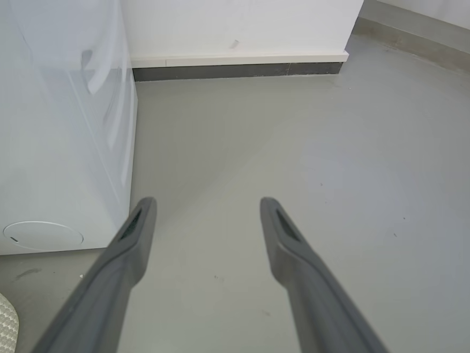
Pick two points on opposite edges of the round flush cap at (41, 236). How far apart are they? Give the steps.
Physical span ≈ 11.3 cm
Edges: (7, 236), (82, 236)
Span in pixels = 82 − 7 = 75 px
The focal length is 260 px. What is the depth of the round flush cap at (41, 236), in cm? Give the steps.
Depth = focal length × physical span / span in pixels = 260 × 11.3 / 75 = 39.2 cm
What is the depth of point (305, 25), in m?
0.763
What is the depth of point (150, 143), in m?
0.693
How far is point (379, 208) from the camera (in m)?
0.576
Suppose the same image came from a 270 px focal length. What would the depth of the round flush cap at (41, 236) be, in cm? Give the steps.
Depth = focal length × physical span / span in pixels = 270 × 11.3 / 75 = 40.7 cm
